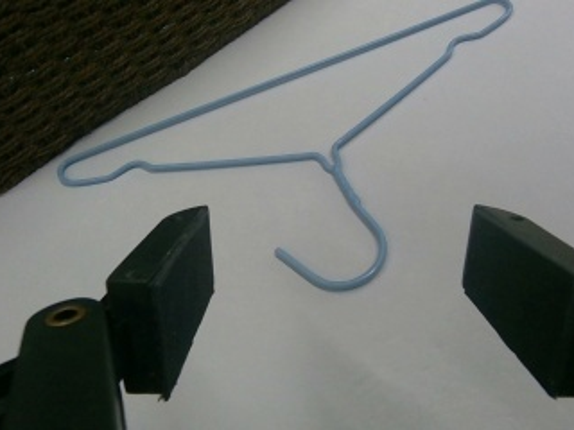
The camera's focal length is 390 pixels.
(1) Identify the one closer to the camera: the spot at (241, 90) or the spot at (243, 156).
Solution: the spot at (243, 156)
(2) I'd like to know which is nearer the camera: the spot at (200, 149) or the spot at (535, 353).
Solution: the spot at (535, 353)
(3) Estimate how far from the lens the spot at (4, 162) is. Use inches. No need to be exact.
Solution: 12 inches
